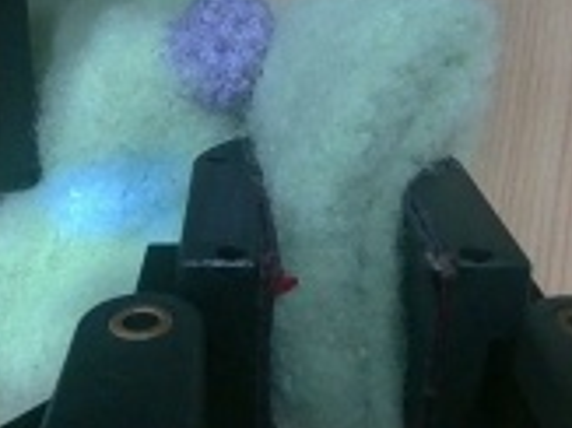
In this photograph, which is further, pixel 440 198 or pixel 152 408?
pixel 440 198

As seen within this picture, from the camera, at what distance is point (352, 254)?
0.091 meters

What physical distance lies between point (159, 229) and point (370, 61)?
0.116 ft

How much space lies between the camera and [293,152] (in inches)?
3.70

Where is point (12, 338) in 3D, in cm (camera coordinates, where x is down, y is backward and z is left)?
(1.5, -9.3, 3.4)

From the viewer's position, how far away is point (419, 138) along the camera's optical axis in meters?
0.094

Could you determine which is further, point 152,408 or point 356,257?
point 356,257

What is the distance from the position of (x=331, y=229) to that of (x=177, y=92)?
1.28 inches

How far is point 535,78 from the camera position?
174mm

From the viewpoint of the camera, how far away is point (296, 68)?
99 millimetres

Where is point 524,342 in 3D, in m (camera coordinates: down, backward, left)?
(0.012, -0.073, -0.022)

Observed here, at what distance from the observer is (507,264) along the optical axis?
0.243 feet

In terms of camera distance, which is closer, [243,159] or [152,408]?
[152,408]

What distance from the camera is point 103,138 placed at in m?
0.102

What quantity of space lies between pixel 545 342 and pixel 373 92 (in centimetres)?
3.6

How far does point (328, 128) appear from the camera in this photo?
9.2 cm

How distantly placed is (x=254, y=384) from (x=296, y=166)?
1.12 inches

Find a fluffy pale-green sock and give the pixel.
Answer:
(33, 233)
